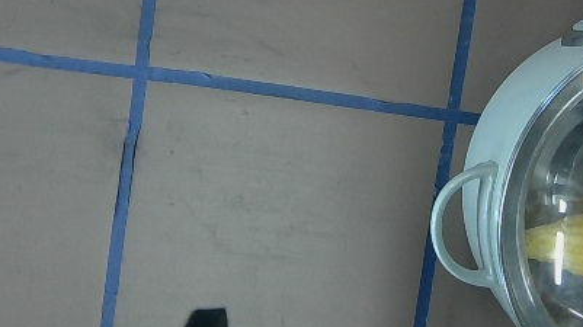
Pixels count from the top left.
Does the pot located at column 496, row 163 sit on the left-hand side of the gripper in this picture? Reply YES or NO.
NO.
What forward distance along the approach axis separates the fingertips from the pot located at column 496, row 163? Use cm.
24.4 cm.
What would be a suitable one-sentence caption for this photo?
A pale pot with a clear lid sits on a greyish surface marked with lines of blue tape.
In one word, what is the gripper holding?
Nothing
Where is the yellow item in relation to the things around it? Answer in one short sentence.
The yellow item is inside the pot, under its see-through lid.
